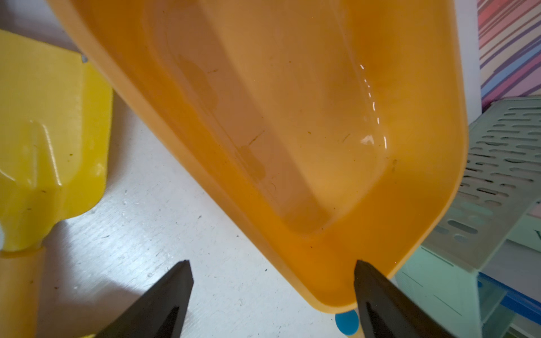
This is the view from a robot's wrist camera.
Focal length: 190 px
<question>whats the distance to the orange storage box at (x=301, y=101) from the gripper fingers
(Unit: centimeters) Leave out the unit.</question>
<answer>11.7</answer>
<question>In its own camera frame, must the tool tip rise or drop to point straight at the yellow blade at (x=55, y=92)?</question>
<answer>up</answer>
<question>How far does the hand have to reach forward to get level with the yellow blade at (x=55, y=92) (centimeters)? Leave out the unit.</question>
<answer>3.6</answer>
<question>Left/right offset of the yellow blade at (x=55, y=92) with respect to the end effector (centimeters)? Leave out the unit. Use signs: + is right.</question>
<answer>-10.6</answer>
